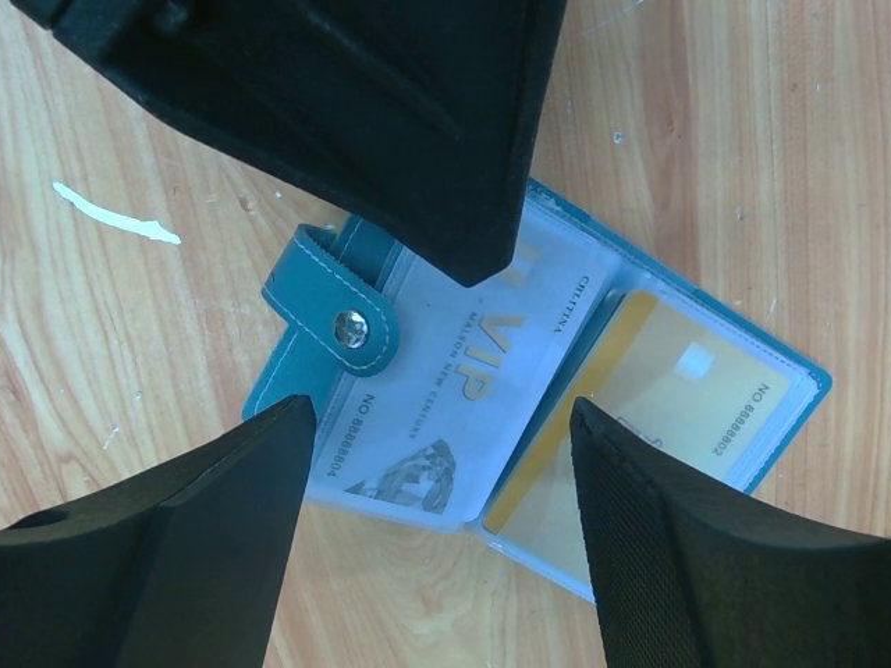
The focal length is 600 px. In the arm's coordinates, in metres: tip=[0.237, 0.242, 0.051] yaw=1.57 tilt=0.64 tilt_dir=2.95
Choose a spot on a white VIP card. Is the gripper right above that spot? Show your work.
White VIP card: pixel (422, 427)
Going straight down, the gripper lands at: (430, 389)
Error right in the image: about -0.003 m
Error up in the image: about -0.012 m
Image right, in the arm's axes = (cos(yaw), sin(yaw)) = (cos(1.57), sin(1.57)) = (0.001, 1.000)
Image up, in the arm's axes = (-sin(yaw), cos(yaw)) = (-1.000, 0.001)
Move = error right * image right + error up * image up = -0.003 * (0.001, 1.000) + (-0.012) * (-1.000, 0.001) = (0.012, -0.003) m
New position = tip + move = (0.237, 0.242) + (0.012, -0.003) = (0.249, 0.239) m
Distance to move = sqrt(0.012^2 + (-0.003)^2) = 0.012 m
Lined up (within 0.02 m)? 0.012 < 0.02, so yes
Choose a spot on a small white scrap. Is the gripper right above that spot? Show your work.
Small white scrap: pixel (146, 228)
Going straight down, the gripper lands at: (430, 389)
Error right in the image: about -0.076 m
Error up in the image: about 0.042 m
Image right, in the arm's axes = (cos(yaw), sin(yaw)) = (cos(1.57), sin(1.57)) = (0.001, 1.000)
Image up, in the arm's axes = (-sin(yaw), cos(yaw)) = (-1.000, 0.001)
Move = error right * image right + error up * image up = -0.076 * (0.001, 1.000) + 0.042 * (-1.000, 0.001) = (-0.042, -0.076) m
New position = tip + move = (0.237, 0.242) + (-0.042, -0.076) = (0.195, 0.166) m
Distance to move = sqrt((-0.042)^2 + (-0.076)^2) = 0.087 m
Lined up (within 0.02 m)? 0.087 >= 0.02, so no
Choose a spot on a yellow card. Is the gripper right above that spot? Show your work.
Yellow card: pixel (684, 386)
Going straight down, the gripper lands at: (430, 389)
Error right in the image: about 0.072 m
Error up in the image: about -0.002 m
Image right, in the arm's axes = (cos(yaw), sin(yaw)) = (cos(1.57), sin(1.57)) = (0.001, 1.000)
Image up, in the arm's axes = (-sin(yaw), cos(yaw)) = (-1.000, 0.001)
Move = error right * image right + error up * image up = 0.072 * (0.001, 1.000) + (-0.002) * (-1.000, 0.001) = (0.002, 0.072) m
New position = tip + move = (0.237, 0.242) + (0.002, 0.072) = (0.239, 0.314) m
Distance to move = sqrt(0.002^2 + 0.072^2) = 0.072 m
Lined up (within 0.02 m)? 0.072 >= 0.02, so no
